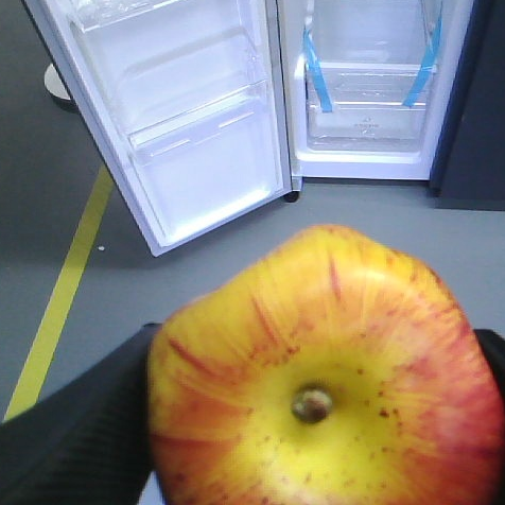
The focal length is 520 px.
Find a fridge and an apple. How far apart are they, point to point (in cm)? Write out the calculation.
Fridge: pixel (213, 101), depth ≈ 98.4 cm
Apple: pixel (327, 380), depth ≈ 9.6 cm
Difference across the image ≈ 34.4 cm
Depth difference = 98.4 − 9.6 = 88.8 cm
Distance = √(difference across the image² + depth difference²) = √(34.4² + 88.8²) = 95.2 cm
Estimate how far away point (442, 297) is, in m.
0.10
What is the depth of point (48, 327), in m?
1.19
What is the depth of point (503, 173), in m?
1.25
